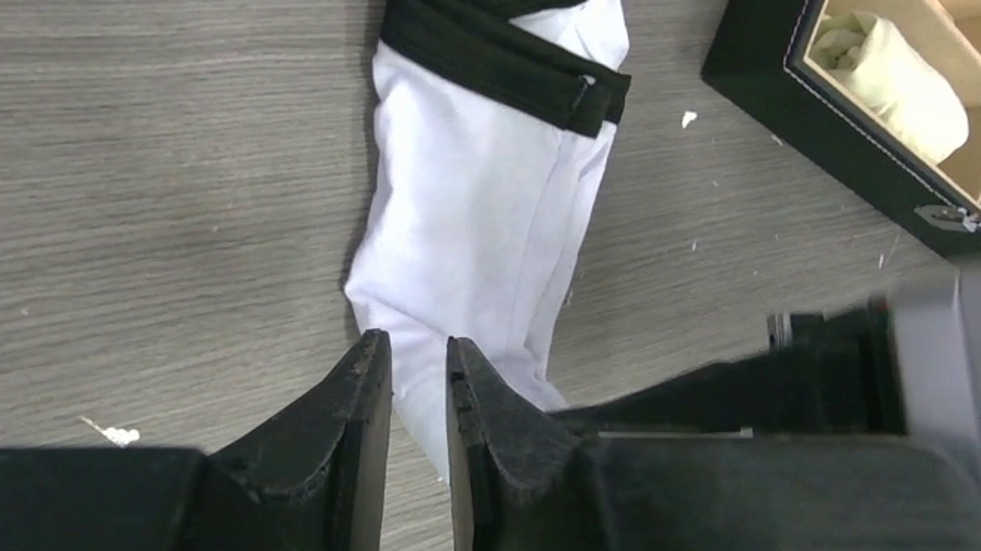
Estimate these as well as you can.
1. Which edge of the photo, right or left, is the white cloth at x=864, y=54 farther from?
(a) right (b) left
(b) left
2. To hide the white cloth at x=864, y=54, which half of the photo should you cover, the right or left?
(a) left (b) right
(b) right
